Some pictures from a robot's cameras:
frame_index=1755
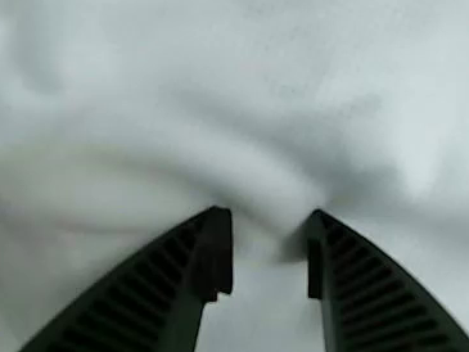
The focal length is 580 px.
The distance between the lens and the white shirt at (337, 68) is 123mm.
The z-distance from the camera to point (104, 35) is 124mm.
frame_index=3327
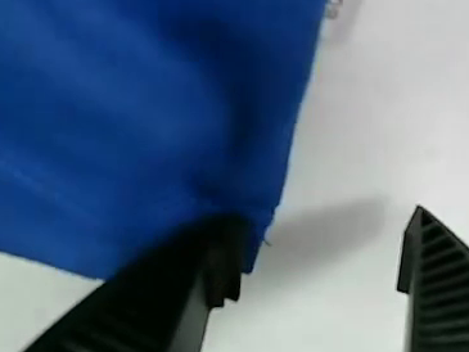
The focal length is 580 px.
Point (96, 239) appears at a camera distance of 123mm.
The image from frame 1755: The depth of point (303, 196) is 134mm.
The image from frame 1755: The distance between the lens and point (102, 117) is 126mm.
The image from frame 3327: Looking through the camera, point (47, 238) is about 121mm away.
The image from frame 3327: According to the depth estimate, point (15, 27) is 94mm from the camera.
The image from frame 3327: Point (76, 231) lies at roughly 122mm from the camera.
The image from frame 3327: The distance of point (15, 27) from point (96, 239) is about 48mm.
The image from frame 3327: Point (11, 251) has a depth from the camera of 122mm.
